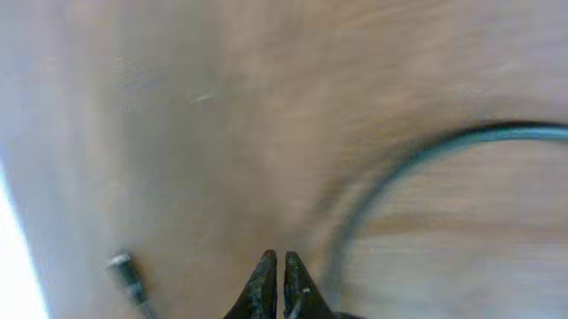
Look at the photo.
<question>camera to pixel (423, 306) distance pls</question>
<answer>About 132 millimeters</answer>
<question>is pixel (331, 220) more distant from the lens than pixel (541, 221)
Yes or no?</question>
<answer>Yes</answer>
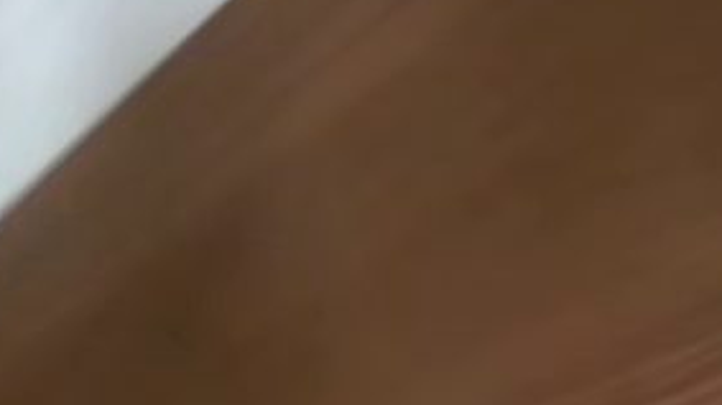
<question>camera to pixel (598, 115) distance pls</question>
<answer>About 496 millimeters</answer>
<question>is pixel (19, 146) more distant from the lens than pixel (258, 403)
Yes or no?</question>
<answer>Yes</answer>
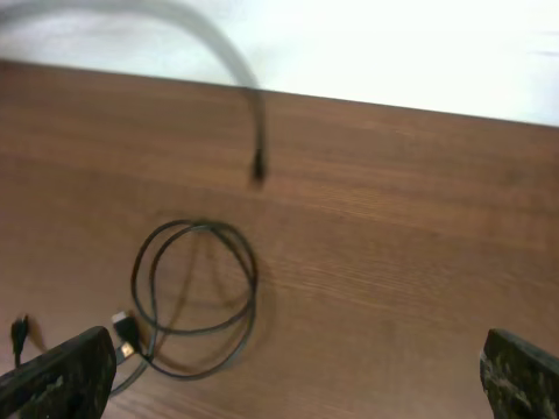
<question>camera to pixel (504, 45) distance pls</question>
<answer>About 325 millimeters</answer>
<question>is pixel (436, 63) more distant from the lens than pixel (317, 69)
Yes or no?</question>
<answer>No</answer>
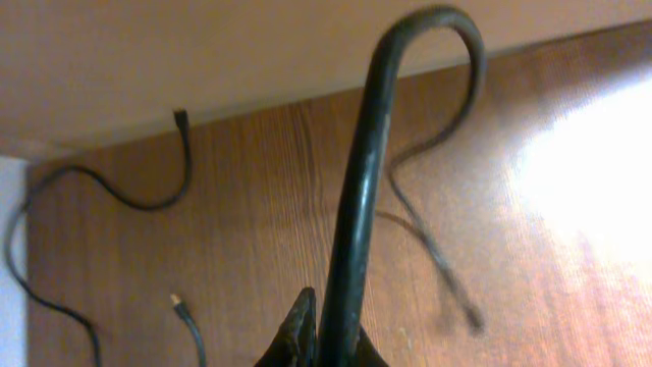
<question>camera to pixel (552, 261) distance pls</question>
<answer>About 315 millimeters</answer>
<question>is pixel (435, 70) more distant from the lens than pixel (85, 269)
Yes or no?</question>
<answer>No</answer>
